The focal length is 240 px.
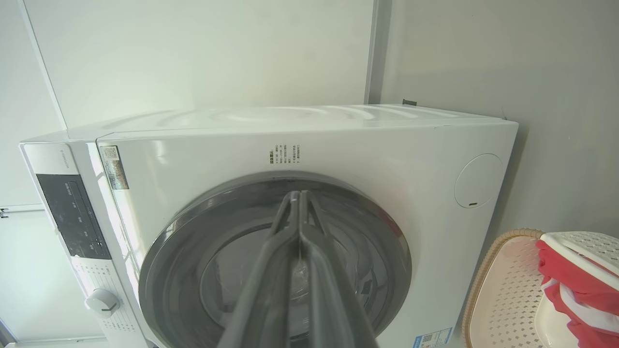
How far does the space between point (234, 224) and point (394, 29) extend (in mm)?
989

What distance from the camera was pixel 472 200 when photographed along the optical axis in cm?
48.5

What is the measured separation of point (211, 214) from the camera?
382 mm

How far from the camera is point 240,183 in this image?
0.371m

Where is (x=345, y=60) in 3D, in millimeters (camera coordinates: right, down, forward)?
(143, -529, 939)

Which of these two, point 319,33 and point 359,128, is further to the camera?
point 319,33

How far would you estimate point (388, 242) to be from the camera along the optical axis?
0.451m

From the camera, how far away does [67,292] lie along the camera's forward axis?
3.360 feet

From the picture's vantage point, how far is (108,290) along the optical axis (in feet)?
1.575

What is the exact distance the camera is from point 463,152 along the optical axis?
0.441 metres

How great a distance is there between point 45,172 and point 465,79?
0.918 meters

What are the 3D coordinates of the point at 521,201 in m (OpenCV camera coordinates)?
(0.428, 0.016, 0.464)

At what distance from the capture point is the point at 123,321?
510mm

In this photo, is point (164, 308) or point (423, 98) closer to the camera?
point (164, 308)

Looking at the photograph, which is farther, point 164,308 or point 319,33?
point 319,33

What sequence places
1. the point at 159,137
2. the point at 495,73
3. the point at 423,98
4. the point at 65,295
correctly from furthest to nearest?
the point at 65,295 > the point at 423,98 > the point at 495,73 > the point at 159,137

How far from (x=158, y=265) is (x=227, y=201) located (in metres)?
0.161

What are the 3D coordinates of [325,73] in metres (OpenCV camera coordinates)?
(0.066, -0.482, 0.948)

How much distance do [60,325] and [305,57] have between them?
1689 mm

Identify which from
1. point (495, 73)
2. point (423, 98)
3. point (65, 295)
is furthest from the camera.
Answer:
point (65, 295)

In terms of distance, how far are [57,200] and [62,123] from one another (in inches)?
27.20

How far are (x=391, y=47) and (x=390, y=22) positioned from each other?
0.100 metres

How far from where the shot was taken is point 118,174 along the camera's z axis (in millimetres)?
366
